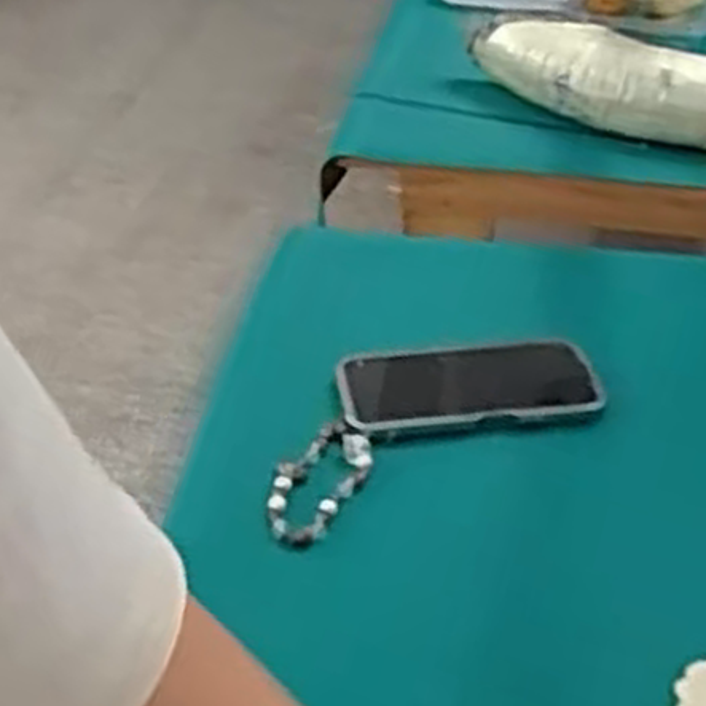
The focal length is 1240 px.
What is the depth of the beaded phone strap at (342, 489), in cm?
76.4
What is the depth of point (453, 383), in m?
0.840
